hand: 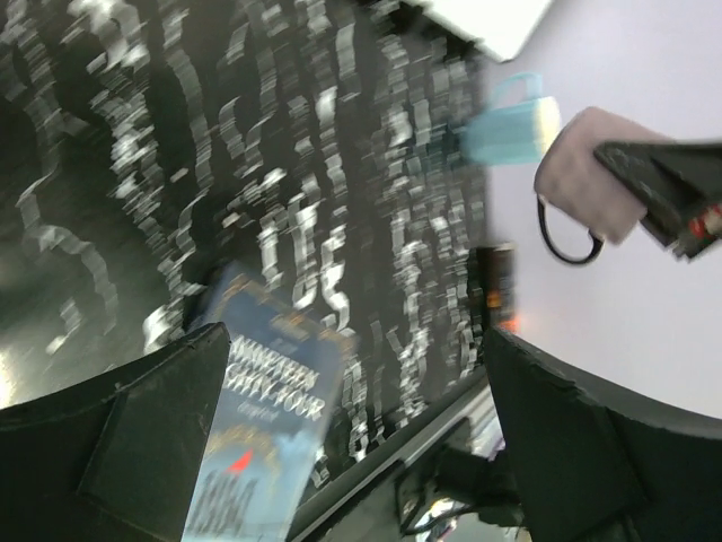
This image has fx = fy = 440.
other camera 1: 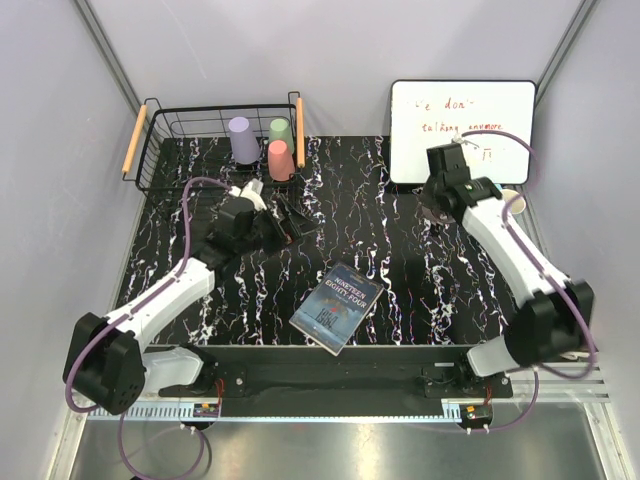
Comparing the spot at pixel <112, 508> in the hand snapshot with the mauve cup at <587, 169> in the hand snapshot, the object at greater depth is the mauve cup at <587, 169> in the hand snapshot.
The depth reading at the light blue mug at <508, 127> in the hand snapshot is 57.9 centimeters.
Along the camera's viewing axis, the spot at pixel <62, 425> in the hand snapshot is 6.5 centimeters out.
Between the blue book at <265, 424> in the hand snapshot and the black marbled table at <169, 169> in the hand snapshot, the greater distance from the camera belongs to the blue book.
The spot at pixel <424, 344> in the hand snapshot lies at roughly 55.6 centimeters from the camera.
